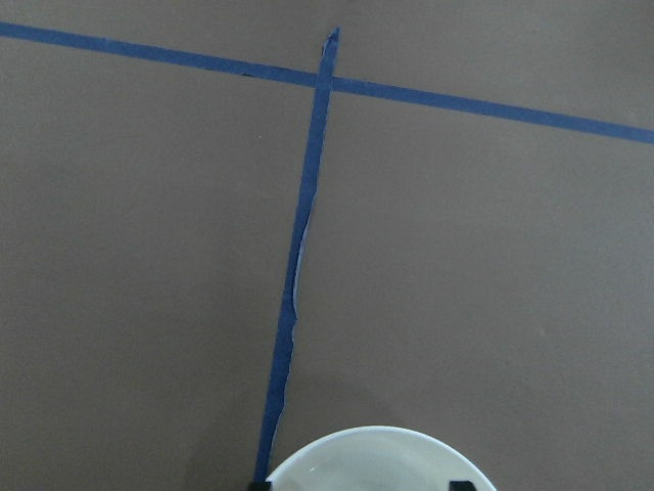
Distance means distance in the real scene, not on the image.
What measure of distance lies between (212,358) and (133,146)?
0.128 meters

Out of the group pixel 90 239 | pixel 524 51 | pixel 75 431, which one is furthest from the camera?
pixel 524 51

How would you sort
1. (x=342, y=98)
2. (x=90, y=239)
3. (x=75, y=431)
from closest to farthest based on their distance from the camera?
(x=75, y=431)
(x=90, y=239)
(x=342, y=98)

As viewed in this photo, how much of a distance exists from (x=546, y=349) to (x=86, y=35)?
0.323 metres

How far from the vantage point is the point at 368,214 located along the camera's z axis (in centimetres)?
27.4

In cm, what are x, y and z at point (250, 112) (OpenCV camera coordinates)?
(-4.6, -8.1, 28.3)

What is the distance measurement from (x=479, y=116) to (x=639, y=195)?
110 millimetres

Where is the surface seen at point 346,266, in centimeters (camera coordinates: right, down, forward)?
(1.1, 1.0, 26.5)

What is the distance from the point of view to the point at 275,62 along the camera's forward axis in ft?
0.962

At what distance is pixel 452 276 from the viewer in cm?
26.9

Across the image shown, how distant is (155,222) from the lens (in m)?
0.261

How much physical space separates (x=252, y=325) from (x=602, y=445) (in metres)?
0.197

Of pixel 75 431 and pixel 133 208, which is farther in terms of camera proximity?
pixel 133 208

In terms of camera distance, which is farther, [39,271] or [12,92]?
[12,92]

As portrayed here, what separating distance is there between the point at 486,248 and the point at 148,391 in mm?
199

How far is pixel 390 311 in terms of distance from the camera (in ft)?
0.855

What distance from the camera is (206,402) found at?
0.240 meters

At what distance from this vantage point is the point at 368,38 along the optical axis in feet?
0.996

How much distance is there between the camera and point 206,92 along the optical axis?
0.284 meters

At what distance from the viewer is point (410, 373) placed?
0.253 m

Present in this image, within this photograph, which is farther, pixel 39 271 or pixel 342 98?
pixel 342 98

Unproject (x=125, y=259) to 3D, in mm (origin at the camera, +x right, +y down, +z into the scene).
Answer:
(-108, 6, 254)

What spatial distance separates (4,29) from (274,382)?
260mm
